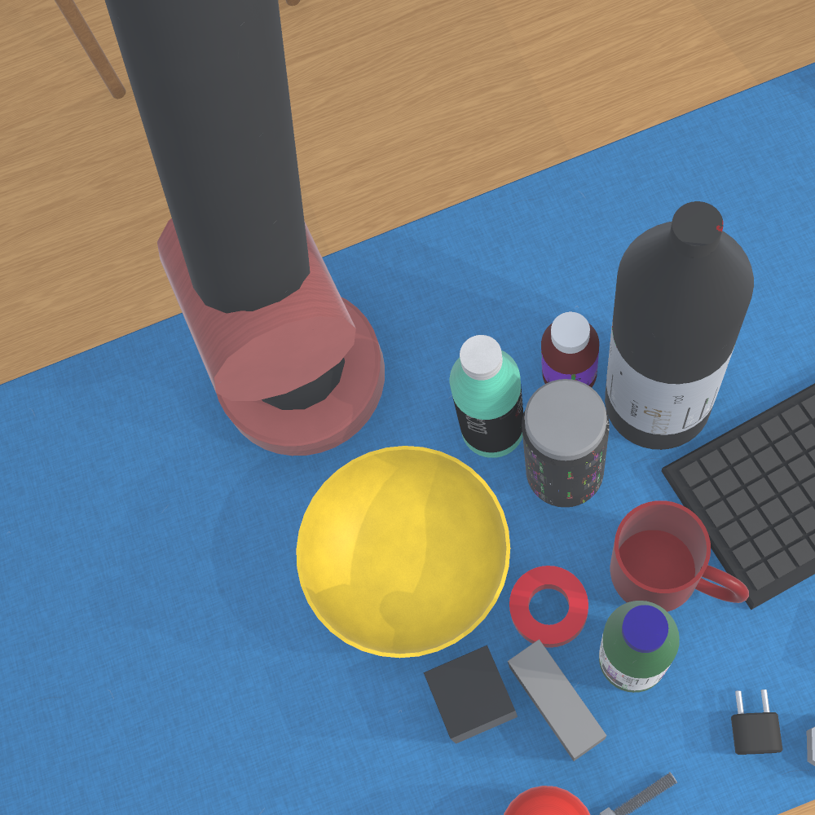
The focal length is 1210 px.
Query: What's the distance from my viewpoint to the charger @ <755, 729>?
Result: About 896 millimetres
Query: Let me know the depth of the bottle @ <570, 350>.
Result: About 942 millimetres
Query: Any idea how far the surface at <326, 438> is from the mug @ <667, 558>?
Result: About 293 millimetres
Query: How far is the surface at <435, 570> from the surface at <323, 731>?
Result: About 155 millimetres
